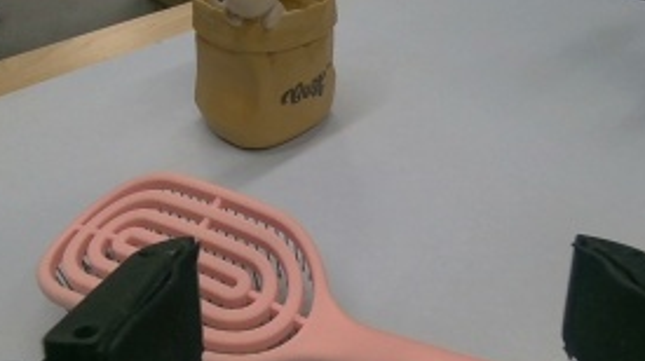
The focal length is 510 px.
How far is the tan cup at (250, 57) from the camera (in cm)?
28.4
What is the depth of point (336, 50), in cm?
39.3
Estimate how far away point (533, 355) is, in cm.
20.8
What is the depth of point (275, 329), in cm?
18.1
